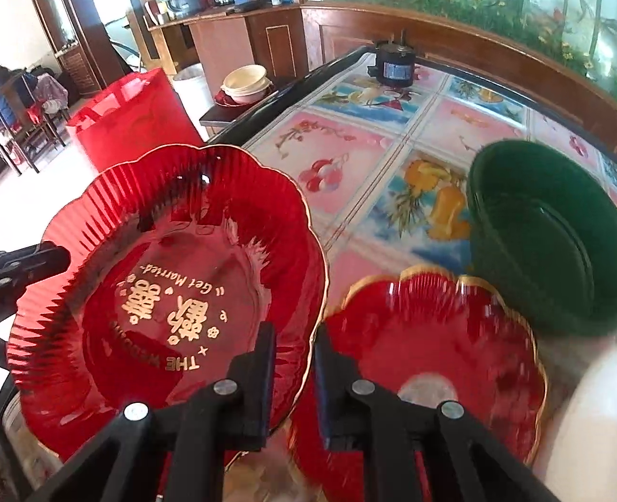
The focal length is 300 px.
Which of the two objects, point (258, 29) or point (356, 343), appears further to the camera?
point (258, 29)

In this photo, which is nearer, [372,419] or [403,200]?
[372,419]

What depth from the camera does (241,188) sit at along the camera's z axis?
184 millimetres

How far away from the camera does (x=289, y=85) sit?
381 millimetres

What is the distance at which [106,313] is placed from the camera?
0.526ft

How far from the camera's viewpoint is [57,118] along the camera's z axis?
202.9cm

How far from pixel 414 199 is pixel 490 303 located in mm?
121

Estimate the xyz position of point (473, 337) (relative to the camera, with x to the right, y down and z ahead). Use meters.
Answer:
(0.108, 0.055, 0.164)

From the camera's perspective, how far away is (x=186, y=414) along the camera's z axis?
0.198 ft

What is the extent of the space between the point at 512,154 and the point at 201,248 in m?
0.267

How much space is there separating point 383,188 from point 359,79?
240mm

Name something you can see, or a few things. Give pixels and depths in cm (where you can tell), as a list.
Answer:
- smaller red plate [432, 347]: 17.0 cm
- black motor [393, 64]: 34.6 cm
- dark green bowl [551, 237]

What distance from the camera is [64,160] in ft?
5.896

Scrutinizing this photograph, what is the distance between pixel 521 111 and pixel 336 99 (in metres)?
0.298

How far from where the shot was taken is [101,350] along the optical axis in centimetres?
14.6

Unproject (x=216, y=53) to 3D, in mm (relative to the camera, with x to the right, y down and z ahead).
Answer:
(-443, -992, 1185)

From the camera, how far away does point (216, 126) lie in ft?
2.784

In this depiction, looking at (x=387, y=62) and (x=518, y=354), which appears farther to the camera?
(x=387, y=62)
